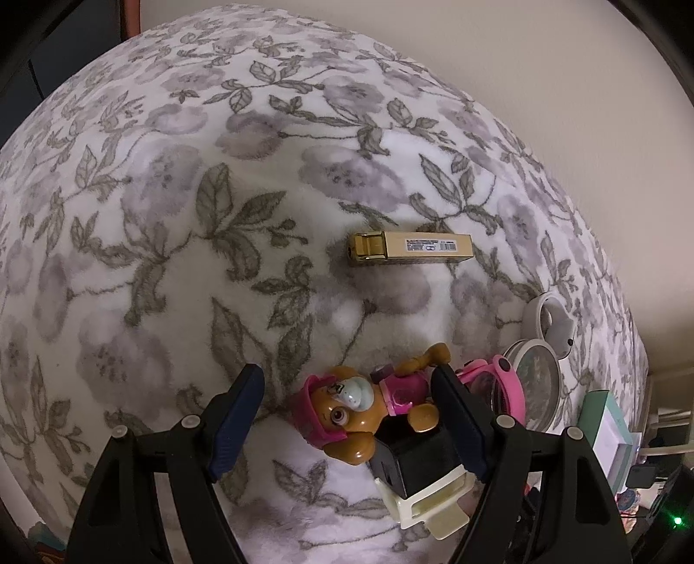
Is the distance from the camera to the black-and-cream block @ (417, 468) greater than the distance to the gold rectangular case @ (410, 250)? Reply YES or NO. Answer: NO
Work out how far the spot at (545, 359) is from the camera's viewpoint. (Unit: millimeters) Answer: 143 millimeters from the camera.
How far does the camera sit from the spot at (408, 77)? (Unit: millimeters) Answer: About 241 millimeters from the camera.
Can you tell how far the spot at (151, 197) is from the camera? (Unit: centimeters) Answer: 13.1 centimeters, roughly.
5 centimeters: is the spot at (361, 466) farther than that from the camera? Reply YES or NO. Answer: YES
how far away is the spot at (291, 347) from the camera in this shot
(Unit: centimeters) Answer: Approximately 13.4 centimeters.
